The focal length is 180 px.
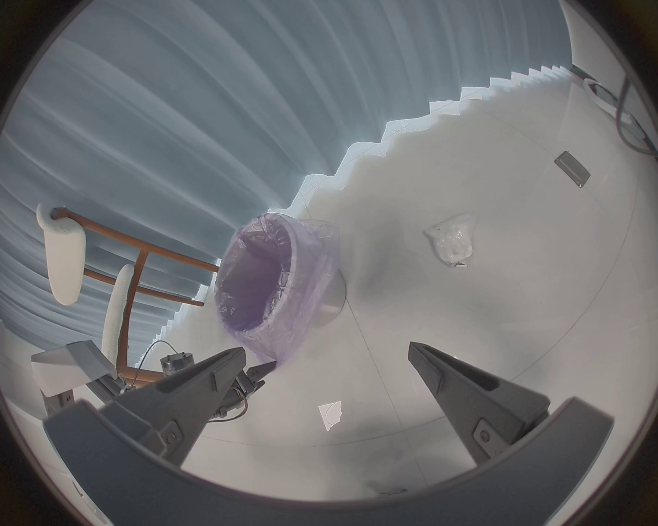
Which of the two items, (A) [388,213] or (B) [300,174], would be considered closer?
(A) [388,213]

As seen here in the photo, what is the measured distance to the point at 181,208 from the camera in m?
0.526

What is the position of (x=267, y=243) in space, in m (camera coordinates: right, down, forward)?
(-0.127, -0.041, 0.361)

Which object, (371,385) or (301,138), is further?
(301,138)

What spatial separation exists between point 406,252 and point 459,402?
1.292 ft

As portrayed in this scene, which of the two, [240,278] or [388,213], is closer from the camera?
[240,278]

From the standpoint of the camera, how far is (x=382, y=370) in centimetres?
34.5

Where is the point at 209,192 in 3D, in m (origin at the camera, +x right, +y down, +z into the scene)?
(-0.383, -0.227, 0.486)

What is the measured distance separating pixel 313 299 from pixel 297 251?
7.7 cm

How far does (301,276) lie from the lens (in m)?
0.247

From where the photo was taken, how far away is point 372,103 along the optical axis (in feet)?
1.391

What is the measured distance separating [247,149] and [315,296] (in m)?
0.472

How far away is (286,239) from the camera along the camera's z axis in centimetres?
28.9

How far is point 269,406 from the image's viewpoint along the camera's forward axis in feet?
1.453

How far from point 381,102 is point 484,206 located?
0.470 meters

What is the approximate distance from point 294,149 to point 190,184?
0.350 meters

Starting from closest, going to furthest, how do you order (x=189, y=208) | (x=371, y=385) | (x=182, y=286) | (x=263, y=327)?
(x=263, y=327) < (x=371, y=385) < (x=189, y=208) < (x=182, y=286)

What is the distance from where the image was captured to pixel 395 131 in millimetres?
555

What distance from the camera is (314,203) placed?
62.8 cm

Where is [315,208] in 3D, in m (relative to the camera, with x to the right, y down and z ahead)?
(-0.045, -0.196, 0.617)

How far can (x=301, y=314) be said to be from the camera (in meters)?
0.258

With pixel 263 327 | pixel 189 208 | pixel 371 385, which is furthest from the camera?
pixel 189 208

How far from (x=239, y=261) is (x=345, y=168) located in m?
0.503
